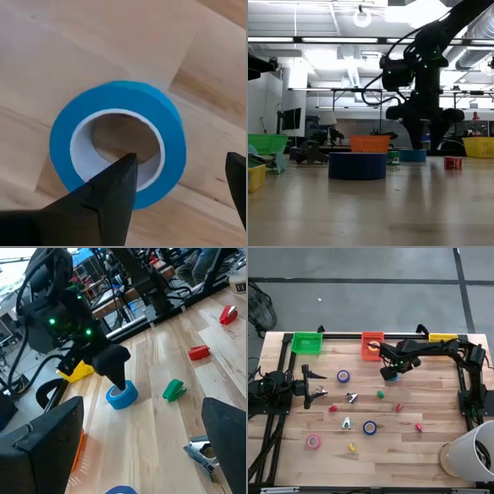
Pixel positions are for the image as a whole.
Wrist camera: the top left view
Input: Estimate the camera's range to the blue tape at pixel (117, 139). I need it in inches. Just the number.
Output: 5.0
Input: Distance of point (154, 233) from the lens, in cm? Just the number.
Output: 14.1
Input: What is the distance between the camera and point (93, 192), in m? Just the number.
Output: 0.070
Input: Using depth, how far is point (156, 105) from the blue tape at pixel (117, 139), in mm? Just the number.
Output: 35
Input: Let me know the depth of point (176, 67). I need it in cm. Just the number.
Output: 11.0
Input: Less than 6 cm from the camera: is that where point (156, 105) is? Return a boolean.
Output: False
